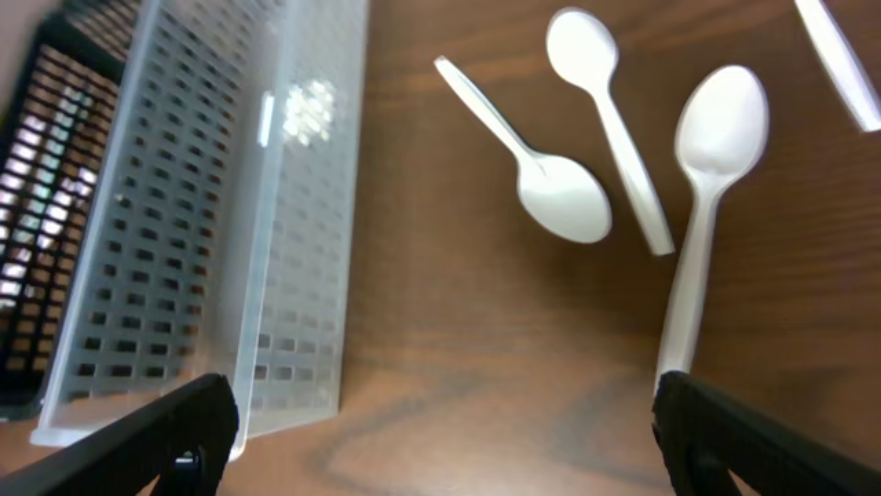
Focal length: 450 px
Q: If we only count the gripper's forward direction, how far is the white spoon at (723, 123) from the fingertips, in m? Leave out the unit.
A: 0.159
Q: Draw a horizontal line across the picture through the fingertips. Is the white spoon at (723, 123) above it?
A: yes
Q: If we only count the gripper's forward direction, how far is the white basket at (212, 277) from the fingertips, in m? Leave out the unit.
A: 0.201
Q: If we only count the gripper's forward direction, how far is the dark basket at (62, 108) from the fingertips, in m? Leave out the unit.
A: 0.276
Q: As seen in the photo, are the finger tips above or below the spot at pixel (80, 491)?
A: above
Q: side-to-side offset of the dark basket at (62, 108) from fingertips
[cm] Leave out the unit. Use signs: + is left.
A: 28.7
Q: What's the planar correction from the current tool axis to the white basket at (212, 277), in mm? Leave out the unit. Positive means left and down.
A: 158, 78
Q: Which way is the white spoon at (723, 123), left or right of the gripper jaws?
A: right
